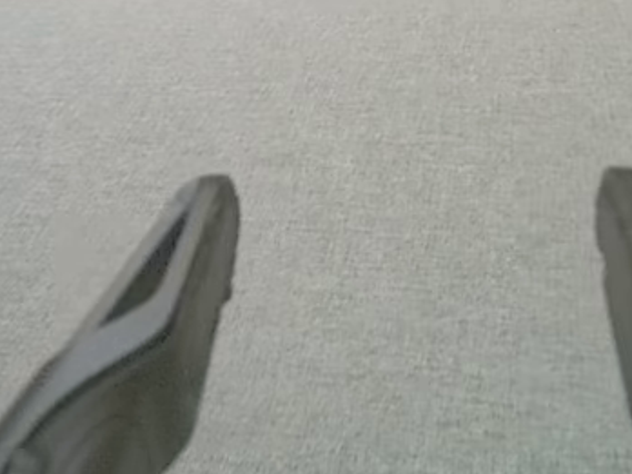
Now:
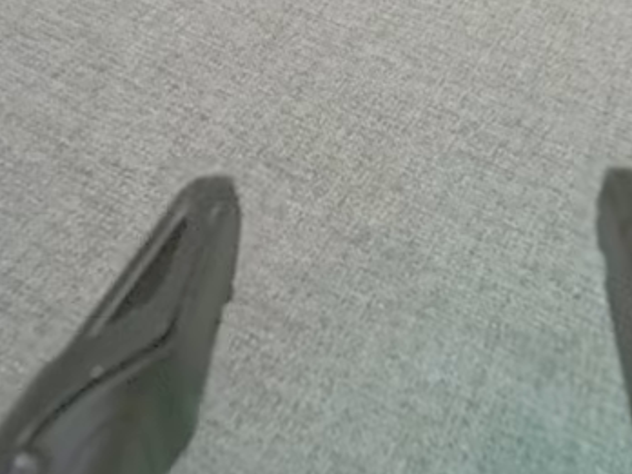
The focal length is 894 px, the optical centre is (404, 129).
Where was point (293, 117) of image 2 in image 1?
[140, 123]
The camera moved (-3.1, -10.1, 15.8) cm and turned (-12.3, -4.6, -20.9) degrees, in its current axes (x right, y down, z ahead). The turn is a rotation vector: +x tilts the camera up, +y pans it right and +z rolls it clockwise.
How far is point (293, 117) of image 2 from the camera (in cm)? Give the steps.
In image 1: (140, 123)
Lens distortion: small
With the camera's turn undone = (140, 123) rotated by (12.3, 4.6, 20.9) degrees = (262, -150)
Disparity in y = -150 − 117 = -267 px
Pixels from centre = -150 − 129 = -279 px
Depth = (focal length × move down − pixels from centre × move ahead) / disparity = (894 × (-10.1) − (-279) × 15.8) / (-267) = (-9029.4 − (-4408.2)) / (-267) = -4621.2 / (-267) = 17.3 cm
